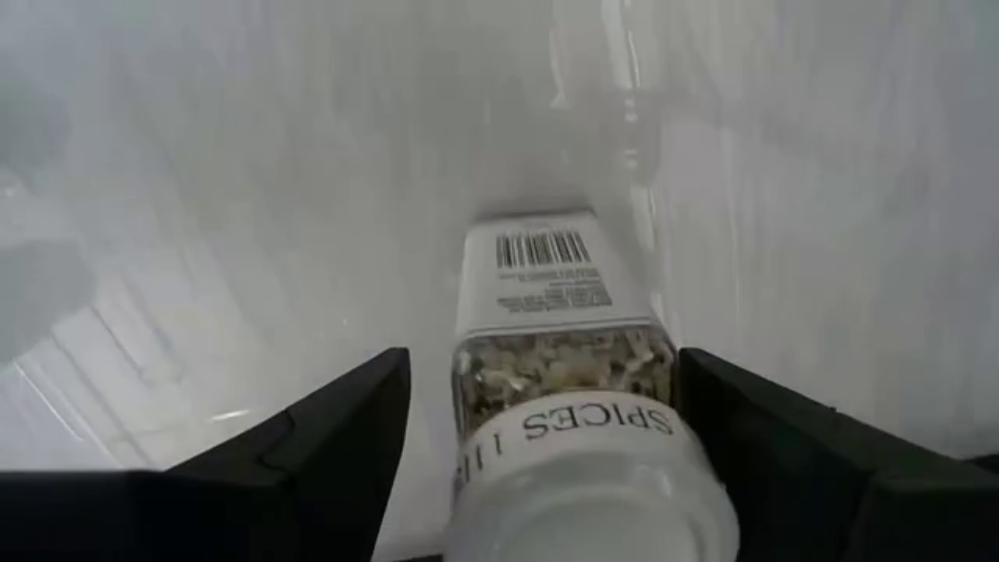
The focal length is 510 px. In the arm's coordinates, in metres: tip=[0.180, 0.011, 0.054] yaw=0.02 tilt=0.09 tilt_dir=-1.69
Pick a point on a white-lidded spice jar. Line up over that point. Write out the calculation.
White-lidded spice jar: pixel (587, 484)
Where the gripper would land: (549, 373)
Offset right in the image: about 0.001 m
Offset up in the image: about 0.011 m, after correcting for the viewing angle (in raw pixels, the point is below the landing spot)
Image right, in the arm's axes = (cos(yaw), sin(yaw)) = (cos(0.02), sin(0.02)) = (1.000, 0.020)
Image up, in the arm's axes = (-sin(yaw), cos(yaw)) = (-0.020, 1.000)
Move = offset right * image right + offset up * image up = 0.001 * (1.000, 0.020) + 0.011 * (-0.020, 1.000) = (0.001, 0.011) m
New position = tip + move = (0.180, 0.011) + (0.001, 0.011) = (0.181, 0.022) m
Length of the move = sqrt(0.001^2 + 0.011^2) = 0.011 m
Already lined up (within 0.02 m)? 0.011 < 0.02, so yes
